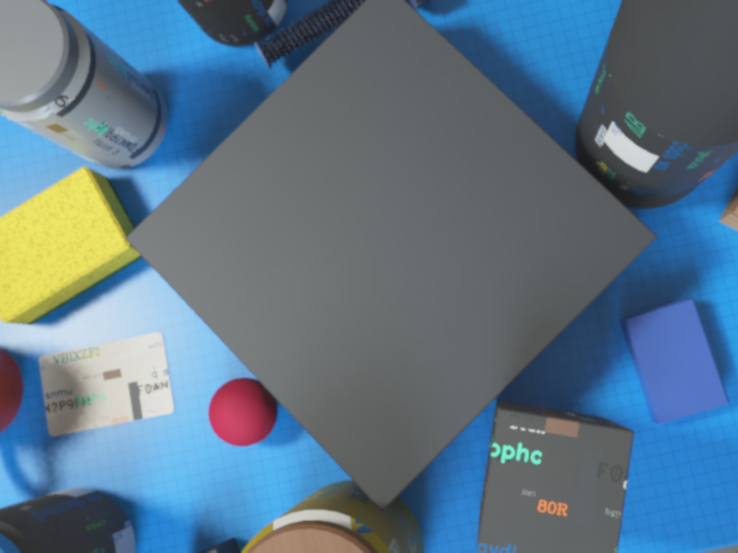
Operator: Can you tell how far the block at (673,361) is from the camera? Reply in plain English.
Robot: Somewhere near 19.6 inches.
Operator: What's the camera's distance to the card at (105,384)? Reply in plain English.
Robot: Around 22.3 inches.
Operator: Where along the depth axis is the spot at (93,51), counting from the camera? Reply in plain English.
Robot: 18.6 inches.
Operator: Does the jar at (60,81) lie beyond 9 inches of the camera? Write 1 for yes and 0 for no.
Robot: 1
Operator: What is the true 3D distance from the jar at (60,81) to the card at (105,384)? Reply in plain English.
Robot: ~8.2 inches
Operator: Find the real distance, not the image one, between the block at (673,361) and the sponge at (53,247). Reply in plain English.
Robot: Close to 15.5 inches.
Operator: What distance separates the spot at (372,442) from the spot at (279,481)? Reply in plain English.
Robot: About 4.3 inches, straight-line.
